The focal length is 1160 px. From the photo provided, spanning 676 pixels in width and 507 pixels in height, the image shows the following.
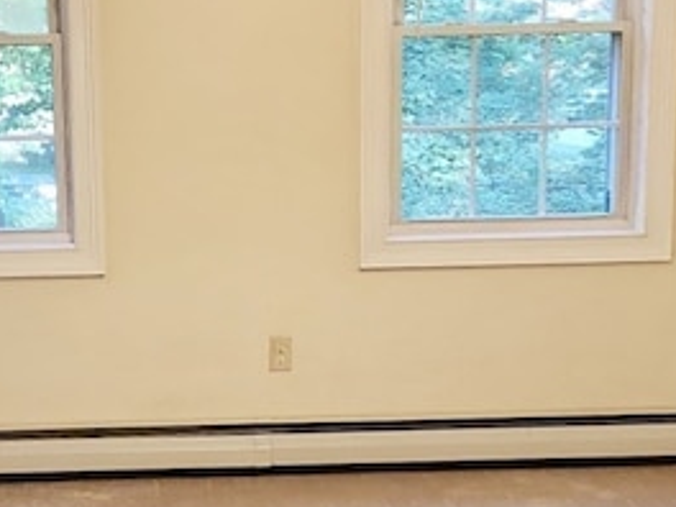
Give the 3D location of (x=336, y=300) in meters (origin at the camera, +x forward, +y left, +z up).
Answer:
(3.75, 0.01, -0.15)

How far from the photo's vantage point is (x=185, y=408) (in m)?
3.70

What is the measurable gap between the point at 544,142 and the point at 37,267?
5.53ft

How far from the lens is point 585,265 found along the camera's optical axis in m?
3.86

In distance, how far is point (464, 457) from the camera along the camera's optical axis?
3812mm

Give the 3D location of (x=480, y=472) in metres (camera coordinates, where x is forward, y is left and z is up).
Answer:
(3.80, -0.45, -0.70)

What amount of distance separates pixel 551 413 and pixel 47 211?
1.77 metres

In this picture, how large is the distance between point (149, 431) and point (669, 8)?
2.09 meters

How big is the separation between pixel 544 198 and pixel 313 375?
37.4 inches

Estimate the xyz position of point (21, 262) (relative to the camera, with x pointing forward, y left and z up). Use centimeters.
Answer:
(355, 99, -3)

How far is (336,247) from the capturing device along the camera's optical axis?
373 cm

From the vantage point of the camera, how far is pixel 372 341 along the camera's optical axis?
3782 millimetres

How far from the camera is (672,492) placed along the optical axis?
364 cm

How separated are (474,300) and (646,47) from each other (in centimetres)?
95

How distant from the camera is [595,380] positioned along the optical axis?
12.8 feet

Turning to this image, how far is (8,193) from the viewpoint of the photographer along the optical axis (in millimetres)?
3624

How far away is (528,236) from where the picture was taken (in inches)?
151

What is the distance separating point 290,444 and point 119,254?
0.82 m
